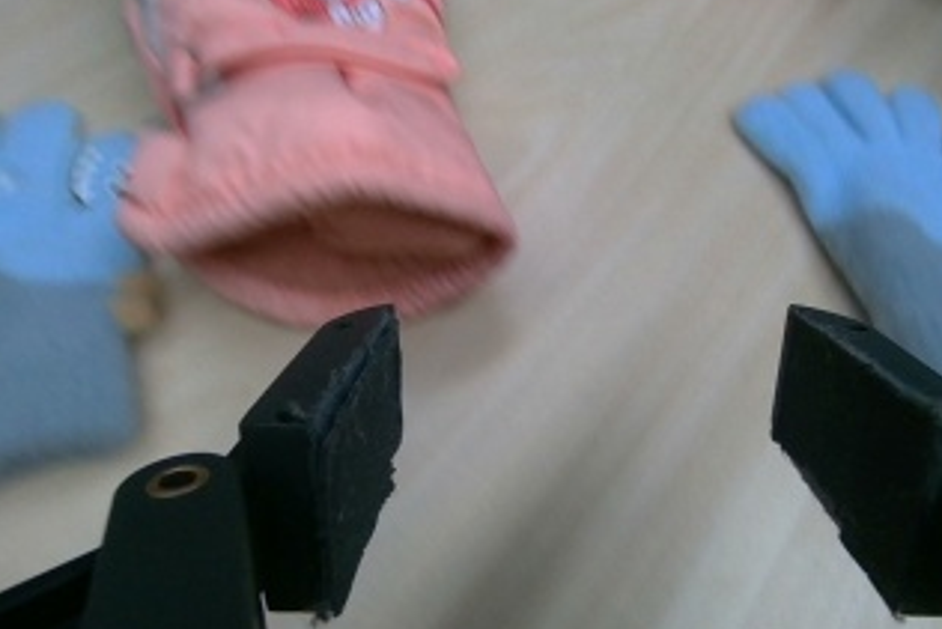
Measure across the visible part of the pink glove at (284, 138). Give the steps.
Actual size ≈ 7.9 cm
Edges: (144, 138), (469, 138)
Size in pixels = 469 - 144 = 325 px
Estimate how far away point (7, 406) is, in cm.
14.4
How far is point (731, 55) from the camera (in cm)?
25.0
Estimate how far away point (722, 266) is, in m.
0.197
